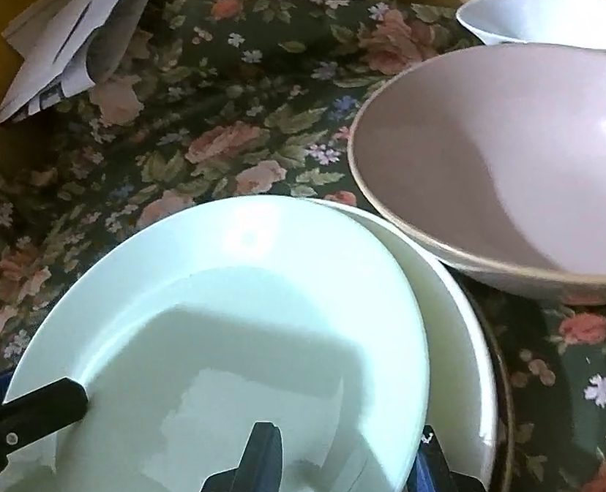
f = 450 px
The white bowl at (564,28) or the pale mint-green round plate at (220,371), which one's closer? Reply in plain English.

The pale mint-green round plate sits closer.

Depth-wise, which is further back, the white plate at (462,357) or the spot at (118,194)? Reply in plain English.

The spot at (118,194) is the more distant one.

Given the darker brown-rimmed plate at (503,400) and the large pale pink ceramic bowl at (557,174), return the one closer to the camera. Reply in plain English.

It's the darker brown-rimmed plate.

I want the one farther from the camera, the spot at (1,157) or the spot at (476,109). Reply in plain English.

The spot at (1,157).

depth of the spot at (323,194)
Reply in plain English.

246 mm, roughly.

